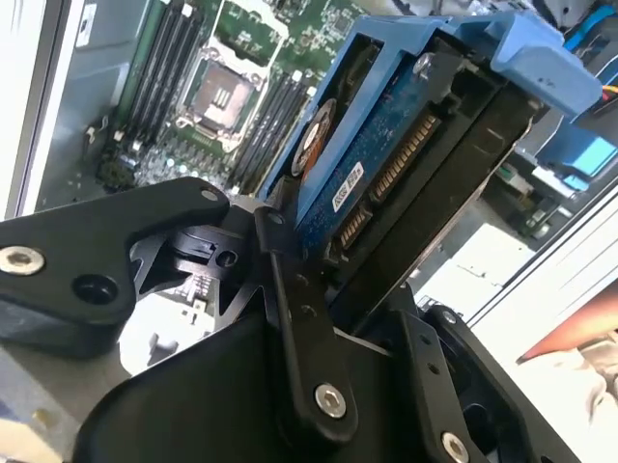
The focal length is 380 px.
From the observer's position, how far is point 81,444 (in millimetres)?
51

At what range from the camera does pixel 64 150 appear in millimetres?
334

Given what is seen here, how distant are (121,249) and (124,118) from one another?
0.40 metres

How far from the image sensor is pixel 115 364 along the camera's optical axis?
6.4 cm

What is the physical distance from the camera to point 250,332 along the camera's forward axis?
79 mm

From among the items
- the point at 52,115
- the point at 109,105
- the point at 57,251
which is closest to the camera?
the point at 57,251

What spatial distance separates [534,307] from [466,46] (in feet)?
1.16

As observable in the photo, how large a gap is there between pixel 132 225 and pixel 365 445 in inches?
2.46

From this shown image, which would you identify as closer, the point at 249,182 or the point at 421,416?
the point at 421,416

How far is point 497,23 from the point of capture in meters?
0.08

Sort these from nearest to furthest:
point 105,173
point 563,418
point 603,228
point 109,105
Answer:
1. point 603,228
2. point 109,105
3. point 105,173
4. point 563,418

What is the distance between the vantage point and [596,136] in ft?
0.96

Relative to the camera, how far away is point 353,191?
101 mm

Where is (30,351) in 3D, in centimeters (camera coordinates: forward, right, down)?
(5.9, -4.3, 1.8)

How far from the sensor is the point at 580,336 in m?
0.79

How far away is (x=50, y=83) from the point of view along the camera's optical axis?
25.9cm

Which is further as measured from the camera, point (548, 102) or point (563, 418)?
point (563, 418)

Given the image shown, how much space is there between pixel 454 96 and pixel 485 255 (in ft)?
0.94

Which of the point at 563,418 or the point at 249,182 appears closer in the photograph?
the point at 249,182

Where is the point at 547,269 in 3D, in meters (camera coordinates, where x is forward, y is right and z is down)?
(0.340, 0.214, 0.031)

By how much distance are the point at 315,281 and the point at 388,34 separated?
81mm

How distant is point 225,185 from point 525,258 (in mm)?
323

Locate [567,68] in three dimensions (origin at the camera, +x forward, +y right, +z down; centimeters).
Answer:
(7.2, 4.9, -3.2)
